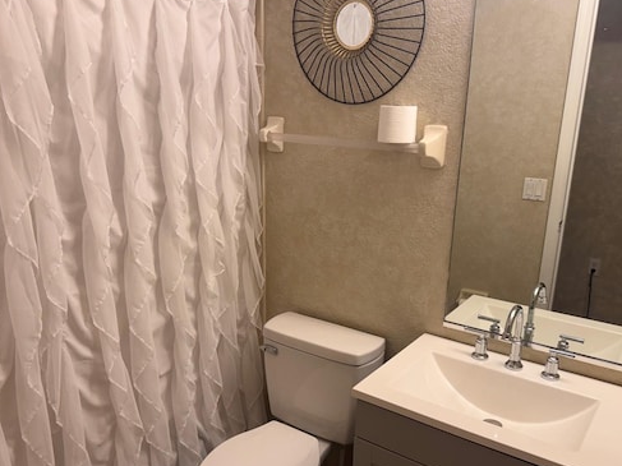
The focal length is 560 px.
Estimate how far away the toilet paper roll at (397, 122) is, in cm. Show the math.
Endpoints: (377, 124), (416, 124)
True size ≈ 11.7 cm
Size in the image = 416 − 377 = 39 px
Depth = focal length × true size ÷ size in the image = 560 × 11.7 ÷ 39 = 168.0 cm
